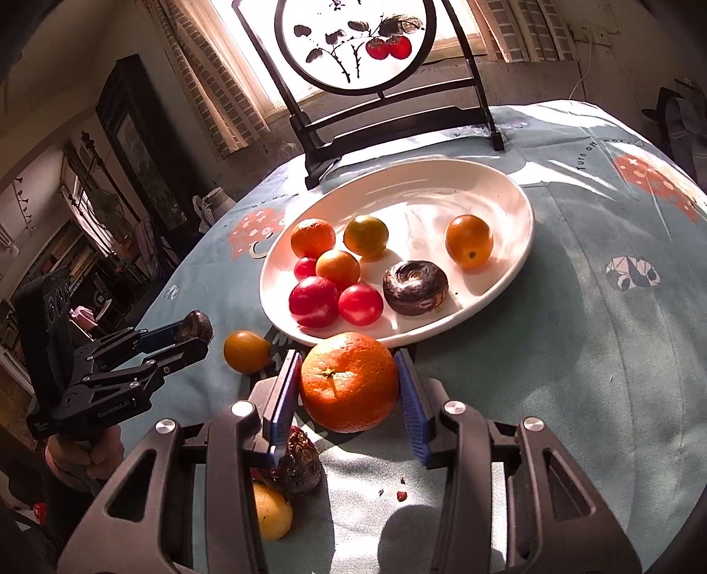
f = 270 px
The camera is separated from the surface at (176,378) by twenty-six centimetres.
The surface at (401,341) and the surface at (282,264) differ in depth, and the closer of them is the surface at (401,341).
Looking through the camera, the surface at (136,222) is about one hundred sixty-six centimetres away.
Seen from the camera, the surface at (184,164) lies at a depth of one hundred thirty centimetres.
Of the two, the surface at (271,439) and the surface at (531,278), the farther is the surface at (531,278).
Going straight from the surface at (282,264) to the surface at (531,278) covers twenty-three centimetres.
The Euclidean distance from the surface at (271,439) to the surface at (136,222) measures two hundred forty-two centimetres.
